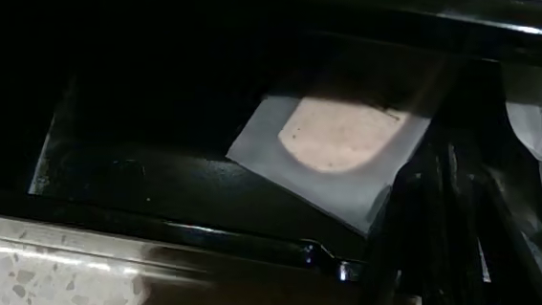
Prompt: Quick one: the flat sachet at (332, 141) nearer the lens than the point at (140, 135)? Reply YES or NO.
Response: YES

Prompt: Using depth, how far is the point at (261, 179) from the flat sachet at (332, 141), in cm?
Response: About 2.3 centimetres.

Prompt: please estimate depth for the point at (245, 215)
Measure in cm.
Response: Estimated at 15.4 centimetres.

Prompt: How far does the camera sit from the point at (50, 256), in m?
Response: 0.167 metres from the camera.

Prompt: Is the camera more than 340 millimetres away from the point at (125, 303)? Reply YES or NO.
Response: NO

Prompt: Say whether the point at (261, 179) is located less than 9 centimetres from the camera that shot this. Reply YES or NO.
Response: NO

